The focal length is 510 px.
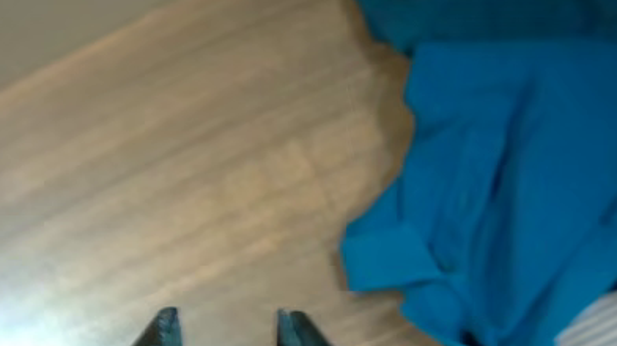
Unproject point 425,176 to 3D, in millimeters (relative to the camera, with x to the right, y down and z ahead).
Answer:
(106, 3, 492)

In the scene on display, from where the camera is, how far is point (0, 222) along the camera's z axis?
1.893ft

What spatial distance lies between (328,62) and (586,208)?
30.4 cm

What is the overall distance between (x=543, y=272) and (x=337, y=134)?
0.239 metres

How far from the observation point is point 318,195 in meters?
0.542

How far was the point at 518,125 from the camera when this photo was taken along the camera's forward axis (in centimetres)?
46.9

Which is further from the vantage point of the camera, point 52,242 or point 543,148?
point 52,242

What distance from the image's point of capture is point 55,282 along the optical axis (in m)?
0.538

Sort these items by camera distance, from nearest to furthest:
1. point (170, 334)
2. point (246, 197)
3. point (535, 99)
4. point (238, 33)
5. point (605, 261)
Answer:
point (170, 334) → point (605, 261) → point (535, 99) → point (246, 197) → point (238, 33)

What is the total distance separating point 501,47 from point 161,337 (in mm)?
482

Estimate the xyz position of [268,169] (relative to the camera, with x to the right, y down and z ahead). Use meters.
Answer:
(-0.045, -0.005, 0.560)

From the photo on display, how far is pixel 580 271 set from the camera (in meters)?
0.420

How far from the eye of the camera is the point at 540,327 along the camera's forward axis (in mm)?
406

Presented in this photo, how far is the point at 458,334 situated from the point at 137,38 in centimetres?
52.3

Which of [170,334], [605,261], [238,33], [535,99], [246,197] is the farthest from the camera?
[238,33]

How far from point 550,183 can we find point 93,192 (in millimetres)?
467

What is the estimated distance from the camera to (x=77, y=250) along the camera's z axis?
549mm

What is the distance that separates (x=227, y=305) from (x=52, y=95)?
380mm

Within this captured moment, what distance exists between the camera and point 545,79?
46.7 cm

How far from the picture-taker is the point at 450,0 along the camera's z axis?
1.863 feet

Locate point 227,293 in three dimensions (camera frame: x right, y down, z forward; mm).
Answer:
(-82, 120, 511)

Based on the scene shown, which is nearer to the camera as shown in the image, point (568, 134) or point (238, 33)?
point (568, 134)

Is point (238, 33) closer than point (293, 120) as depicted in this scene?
No
